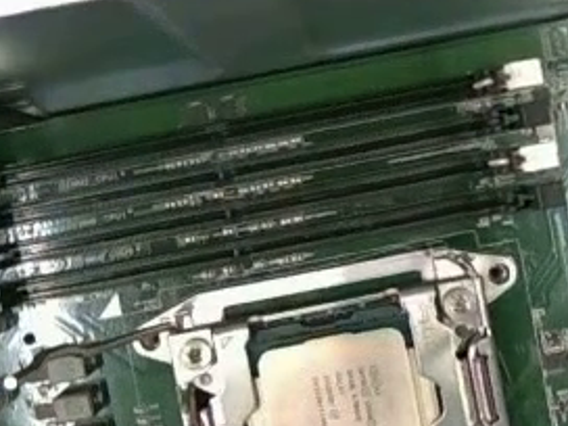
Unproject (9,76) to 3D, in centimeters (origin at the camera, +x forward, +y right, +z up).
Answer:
(18.3, -6.0, 3.0)

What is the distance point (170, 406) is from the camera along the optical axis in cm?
22.4

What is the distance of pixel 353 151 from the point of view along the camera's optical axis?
215mm

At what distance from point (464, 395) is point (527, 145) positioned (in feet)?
0.219

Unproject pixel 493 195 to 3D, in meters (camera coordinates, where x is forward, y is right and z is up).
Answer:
(0.213, 0.055, 0.005)

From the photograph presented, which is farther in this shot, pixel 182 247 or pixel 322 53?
pixel 182 247

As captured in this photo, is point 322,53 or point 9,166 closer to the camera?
point 322,53

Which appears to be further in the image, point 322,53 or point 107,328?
point 107,328

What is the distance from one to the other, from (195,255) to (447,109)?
77 millimetres

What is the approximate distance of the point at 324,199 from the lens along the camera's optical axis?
217mm

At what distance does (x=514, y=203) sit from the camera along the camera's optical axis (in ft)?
0.696

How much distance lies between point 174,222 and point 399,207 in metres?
0.059

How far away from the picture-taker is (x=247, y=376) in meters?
0.214

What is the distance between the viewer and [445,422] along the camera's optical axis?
213 mm

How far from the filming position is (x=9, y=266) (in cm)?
22.0

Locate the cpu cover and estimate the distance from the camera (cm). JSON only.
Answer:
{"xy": [475, 397], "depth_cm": 21.4}

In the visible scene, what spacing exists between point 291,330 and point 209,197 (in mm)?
41

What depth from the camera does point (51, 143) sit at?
22.1 centimetres
